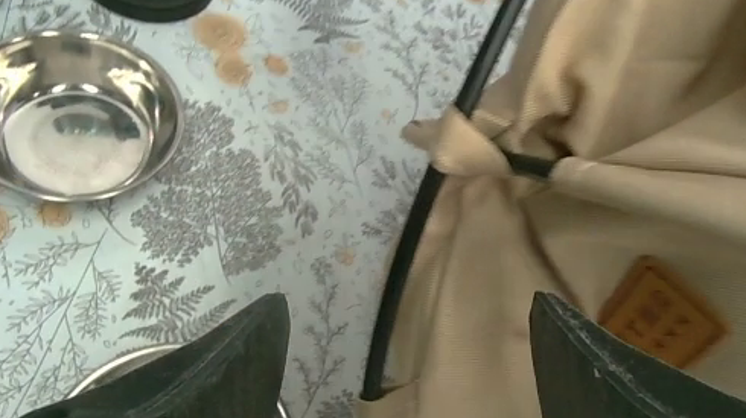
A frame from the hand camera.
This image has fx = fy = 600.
The approach-axis offset between the TCP and the steel bowl near (64,116) is 257 mm.
The steel bowl near (64,116) is positioned to the gripper's left.
